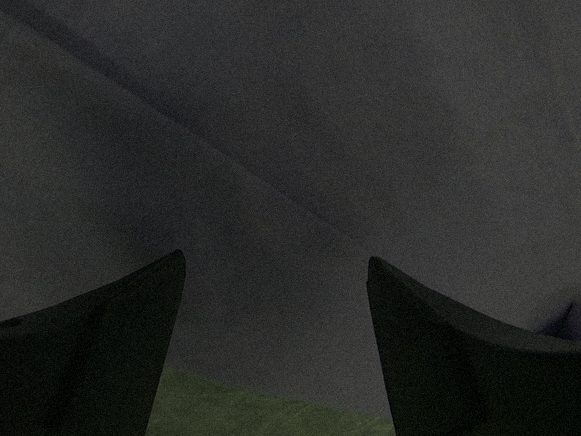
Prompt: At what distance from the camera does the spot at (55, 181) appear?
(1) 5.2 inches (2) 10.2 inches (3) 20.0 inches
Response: (1) 5.2 inches

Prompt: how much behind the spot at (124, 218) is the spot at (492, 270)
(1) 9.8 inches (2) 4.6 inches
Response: (2) 4.6 inches

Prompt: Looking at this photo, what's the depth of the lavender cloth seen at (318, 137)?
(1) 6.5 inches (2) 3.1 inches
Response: (1) 6.5 inches

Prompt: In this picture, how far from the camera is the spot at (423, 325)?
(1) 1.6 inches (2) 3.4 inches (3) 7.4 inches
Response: (2) 3.4 inches

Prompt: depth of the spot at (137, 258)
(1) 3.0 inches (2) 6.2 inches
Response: (2) 6.2 inches

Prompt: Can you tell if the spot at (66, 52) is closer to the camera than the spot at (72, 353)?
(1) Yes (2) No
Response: (2) No

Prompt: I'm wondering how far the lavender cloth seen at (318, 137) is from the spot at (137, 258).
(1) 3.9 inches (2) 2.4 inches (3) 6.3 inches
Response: (1) 3.9 inches

